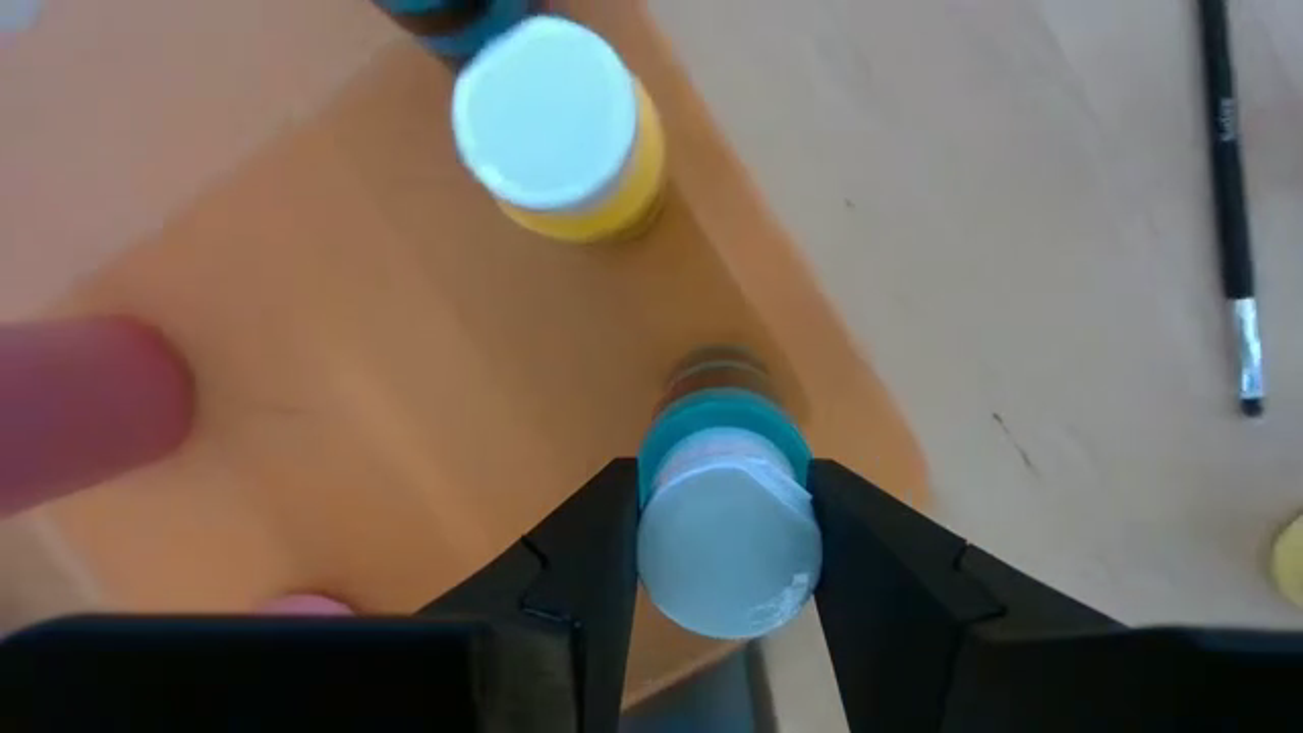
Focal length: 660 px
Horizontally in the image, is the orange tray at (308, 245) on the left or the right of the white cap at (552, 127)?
left

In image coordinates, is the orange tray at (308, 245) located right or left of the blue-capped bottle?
left

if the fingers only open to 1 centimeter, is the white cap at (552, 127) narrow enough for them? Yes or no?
no

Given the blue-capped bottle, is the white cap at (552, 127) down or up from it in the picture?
up

